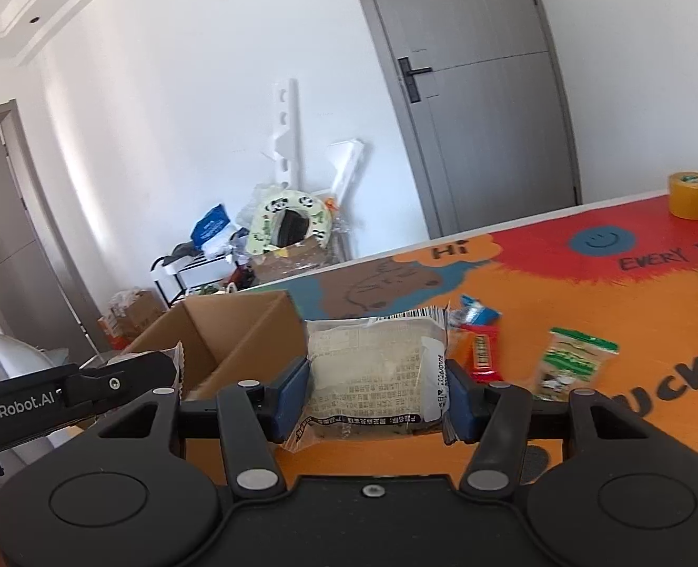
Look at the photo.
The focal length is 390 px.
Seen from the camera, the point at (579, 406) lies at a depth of 0.08 meters.
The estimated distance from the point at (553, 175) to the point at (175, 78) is 2.11 meters.
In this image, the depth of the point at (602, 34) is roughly 0.99 meters.
